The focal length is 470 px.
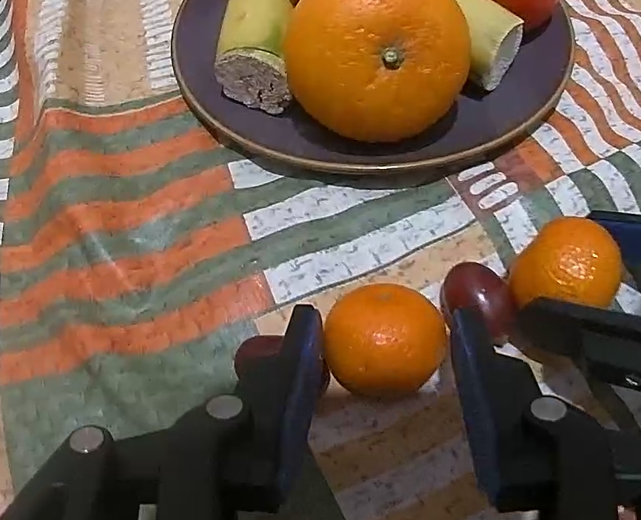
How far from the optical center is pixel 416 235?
0.522 ft

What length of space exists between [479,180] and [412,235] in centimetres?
3.4

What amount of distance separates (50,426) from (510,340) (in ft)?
0.501

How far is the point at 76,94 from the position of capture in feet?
0.590

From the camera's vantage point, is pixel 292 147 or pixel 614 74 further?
pixel 614 74

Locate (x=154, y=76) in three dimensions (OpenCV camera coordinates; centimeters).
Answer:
(-8.0, -8.2, 19.8)

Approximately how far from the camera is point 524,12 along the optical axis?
0.572 feet

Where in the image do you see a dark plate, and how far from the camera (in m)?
(511, 119), 0.167 m

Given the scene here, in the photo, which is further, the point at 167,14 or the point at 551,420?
the point at 167,14

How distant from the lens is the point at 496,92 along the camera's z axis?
0.602 feet

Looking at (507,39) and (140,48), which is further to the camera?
(140,48)

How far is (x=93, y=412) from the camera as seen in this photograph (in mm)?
134

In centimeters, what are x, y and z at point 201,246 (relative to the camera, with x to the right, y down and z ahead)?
(-4.1, -0.4, 16.0)

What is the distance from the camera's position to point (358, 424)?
0.129m

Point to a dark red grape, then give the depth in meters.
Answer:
[469,289], 0.135 meters

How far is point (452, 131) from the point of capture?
0.568 feet

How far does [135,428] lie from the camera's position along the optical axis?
131mm

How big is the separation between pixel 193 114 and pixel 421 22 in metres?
0.103

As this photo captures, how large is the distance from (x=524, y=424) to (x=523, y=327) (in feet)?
0.190

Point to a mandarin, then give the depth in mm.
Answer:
[385, 339], 117 mm
